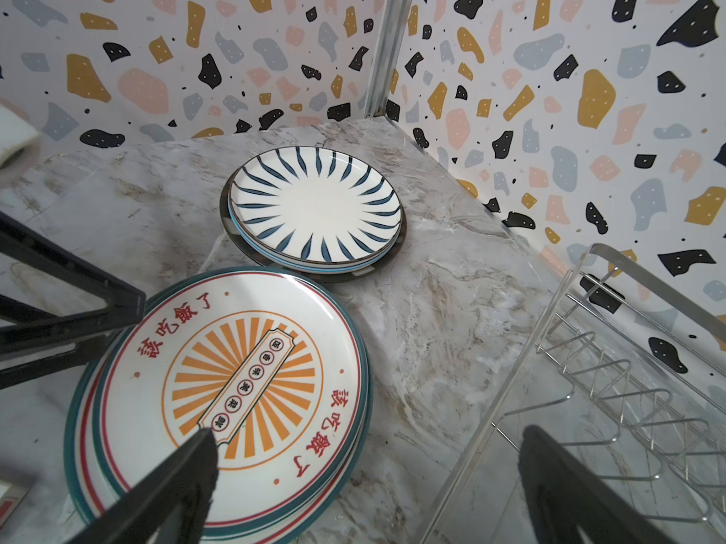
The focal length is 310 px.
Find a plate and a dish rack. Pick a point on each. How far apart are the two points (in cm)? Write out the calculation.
Plate: pixel (314, 204), depth ≈ 37.7 cm
Dish rack: pixel (585, 385), depth ≈ 34.0 cm
Gap across the image ≈ 36.4 cm
Depth gap = 37.7 − 34.0 = 3.7 cm
Distance = √(gap across the image² + depth gap²) = √(36.4² + 3.7²) = 36.6 cm
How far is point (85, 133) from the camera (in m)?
0.428
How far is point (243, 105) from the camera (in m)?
0.528
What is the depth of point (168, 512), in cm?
7.1
